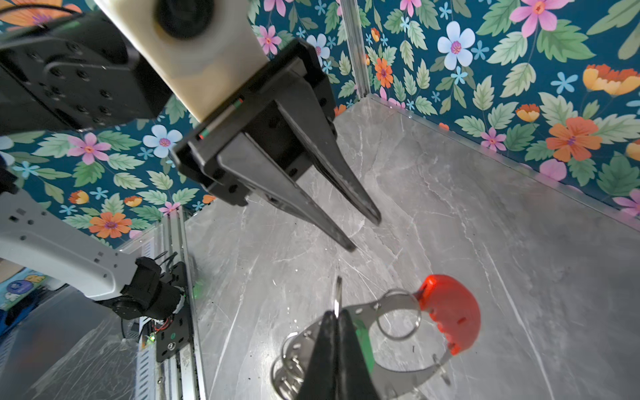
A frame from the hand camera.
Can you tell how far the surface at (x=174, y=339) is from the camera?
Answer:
45 centimeters from the camera.
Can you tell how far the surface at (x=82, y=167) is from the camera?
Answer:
55 centimeters from the camera.
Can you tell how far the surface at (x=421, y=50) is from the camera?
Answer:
54 centimeters from the camera.
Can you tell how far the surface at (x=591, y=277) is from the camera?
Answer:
33 centimeters from the camera.
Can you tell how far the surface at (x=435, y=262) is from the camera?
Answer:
41 centimeters from the camera.
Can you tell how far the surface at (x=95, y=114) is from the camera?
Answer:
15 centimeters from the camera.
